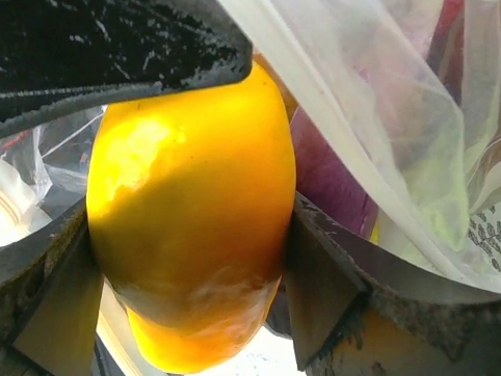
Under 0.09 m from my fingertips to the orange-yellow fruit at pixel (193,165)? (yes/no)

Yes

